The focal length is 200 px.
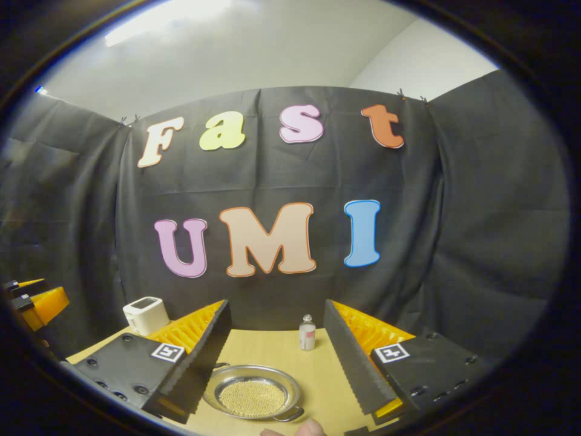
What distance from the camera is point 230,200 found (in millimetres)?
809

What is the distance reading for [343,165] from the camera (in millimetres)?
826

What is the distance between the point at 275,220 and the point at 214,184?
326mm

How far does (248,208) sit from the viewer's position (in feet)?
2.643

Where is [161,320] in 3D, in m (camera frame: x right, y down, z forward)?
(-0.613, 0.556, 0.655)

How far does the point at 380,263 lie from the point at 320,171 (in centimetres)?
54.4

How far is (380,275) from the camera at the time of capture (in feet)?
2.648

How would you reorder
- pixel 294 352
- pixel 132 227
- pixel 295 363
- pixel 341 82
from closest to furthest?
pixel 295 363
pixel 294 352
pixel 132 227
pixel 341 82

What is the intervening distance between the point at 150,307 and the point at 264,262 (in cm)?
59.1

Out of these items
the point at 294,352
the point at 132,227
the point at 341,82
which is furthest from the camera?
the point at 341,82

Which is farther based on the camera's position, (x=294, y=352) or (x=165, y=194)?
(x=165, y=194)

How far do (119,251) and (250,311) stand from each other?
0.822 m

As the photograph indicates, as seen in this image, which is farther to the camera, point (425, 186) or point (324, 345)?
point (425, 186)

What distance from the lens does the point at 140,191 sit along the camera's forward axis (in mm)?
794

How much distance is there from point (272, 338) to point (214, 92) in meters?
2.364

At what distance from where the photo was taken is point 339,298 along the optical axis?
0.806 meters

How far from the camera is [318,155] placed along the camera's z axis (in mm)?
829

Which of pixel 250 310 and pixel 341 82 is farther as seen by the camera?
pixel 341 82

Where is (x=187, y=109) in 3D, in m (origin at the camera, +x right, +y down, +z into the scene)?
(-0.586, -0.722, 0.846)

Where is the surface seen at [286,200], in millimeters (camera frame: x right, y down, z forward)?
(-16, -82, 817)

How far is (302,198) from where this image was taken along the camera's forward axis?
81.8 centimetres

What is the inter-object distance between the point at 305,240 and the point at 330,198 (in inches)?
8.98

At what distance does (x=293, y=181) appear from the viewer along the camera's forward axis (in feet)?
2.695
